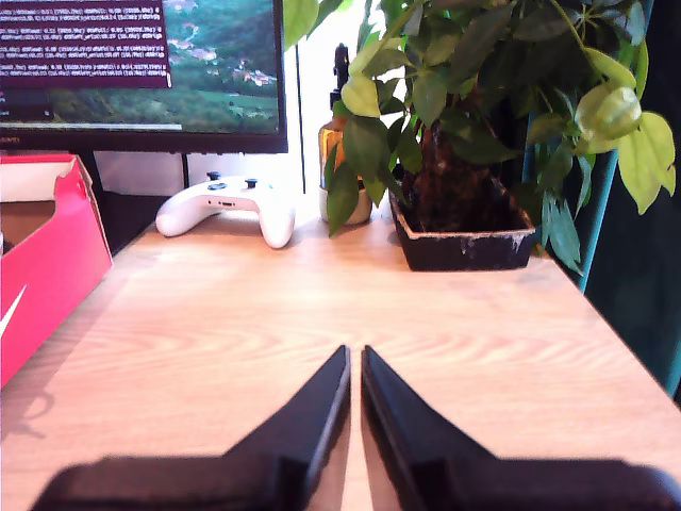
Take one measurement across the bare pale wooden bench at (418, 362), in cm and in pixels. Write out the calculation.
True size ≈ 44.8 cm
Endpoints: (28, 365), (638, 361)
Size in pixels = √((638 - 28)² + (365 - 361)²) = 610 px
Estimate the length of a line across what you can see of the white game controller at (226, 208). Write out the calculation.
True size ≈ 15.3 cm
Endpoints: (165, 201), (295, 216)
Size in pixels = √((295 - 165)² + (216 - 201)²) = 131 px
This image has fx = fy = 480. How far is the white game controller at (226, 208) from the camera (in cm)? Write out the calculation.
Depth = focal length · true size / size in pixels = 480 · 15.3 / 131 = 56.1 cm
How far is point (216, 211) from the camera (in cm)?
57.7
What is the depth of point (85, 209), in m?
0.42
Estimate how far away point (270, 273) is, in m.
0.47
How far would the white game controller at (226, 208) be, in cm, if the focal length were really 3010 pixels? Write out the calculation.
Depth = focal length · true size / size in pixels = 3010 · 15.3 / 131 = 351.5 cm
